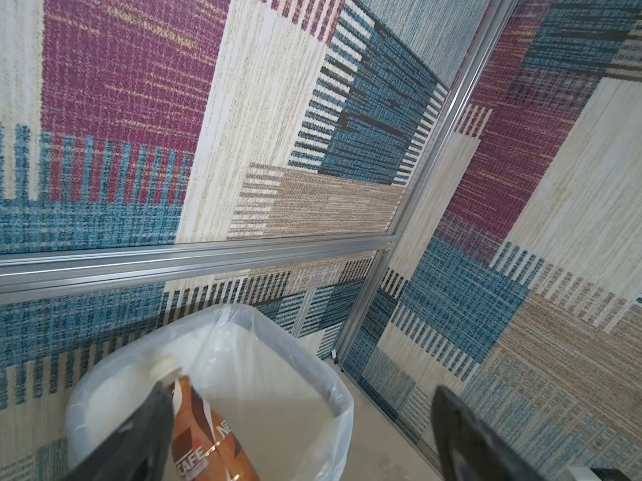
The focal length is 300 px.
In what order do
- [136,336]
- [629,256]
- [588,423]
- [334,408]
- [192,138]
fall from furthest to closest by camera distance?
[588,423]
[629,256]
[136,336]
[334,408]
[192,138]

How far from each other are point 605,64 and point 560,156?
0.479 ft

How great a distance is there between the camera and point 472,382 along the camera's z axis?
0.70 metres

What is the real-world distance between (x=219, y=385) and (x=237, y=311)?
0.358 feet

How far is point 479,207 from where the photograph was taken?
662 mm

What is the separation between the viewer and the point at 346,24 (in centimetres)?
37.1

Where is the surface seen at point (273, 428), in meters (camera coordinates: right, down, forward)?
(-0.071, 0.254, 0.433)

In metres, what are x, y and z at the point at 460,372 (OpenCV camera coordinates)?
(0.316, 0.284, 0.713)

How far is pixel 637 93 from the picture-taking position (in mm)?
504

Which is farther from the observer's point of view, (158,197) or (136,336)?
(136,336)

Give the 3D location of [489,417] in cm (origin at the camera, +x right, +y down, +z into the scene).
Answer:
(36.1, 35.8, 68.0)

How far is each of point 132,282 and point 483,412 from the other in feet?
2.43

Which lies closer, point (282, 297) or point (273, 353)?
point (273, 353)

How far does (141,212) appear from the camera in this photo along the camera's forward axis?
0.32 meters

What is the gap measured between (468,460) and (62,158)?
33.0cm

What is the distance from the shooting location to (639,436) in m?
0.54

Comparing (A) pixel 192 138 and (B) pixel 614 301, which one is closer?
(A) pixel 192 138

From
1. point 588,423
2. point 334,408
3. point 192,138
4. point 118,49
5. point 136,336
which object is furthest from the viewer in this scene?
point 588,423

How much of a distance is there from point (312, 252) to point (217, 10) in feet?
1.18

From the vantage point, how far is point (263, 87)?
33.7 centimetres

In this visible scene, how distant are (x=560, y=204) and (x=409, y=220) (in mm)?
292

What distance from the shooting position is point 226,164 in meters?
0.36

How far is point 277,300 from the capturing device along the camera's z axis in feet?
1.96
